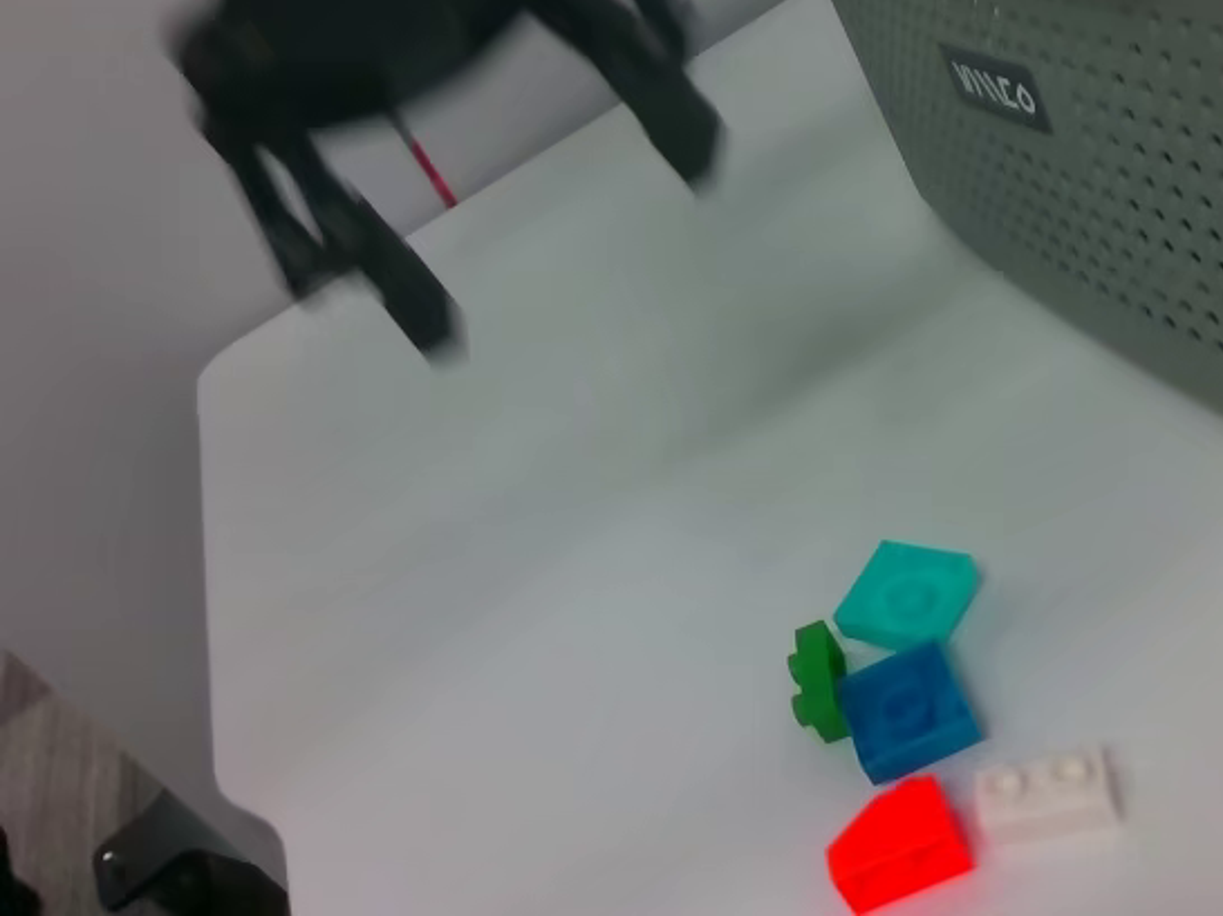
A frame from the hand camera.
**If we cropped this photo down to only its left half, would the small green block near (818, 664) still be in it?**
no

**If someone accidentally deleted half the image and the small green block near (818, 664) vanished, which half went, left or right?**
right

